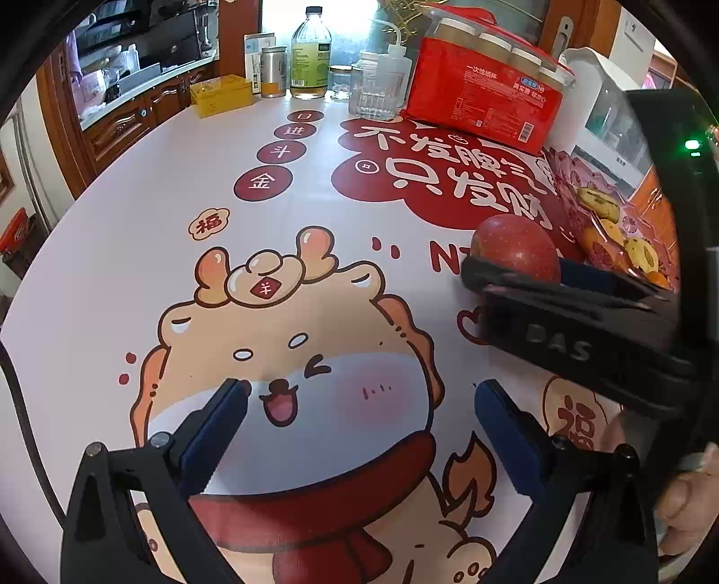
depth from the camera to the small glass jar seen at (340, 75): 37 cm
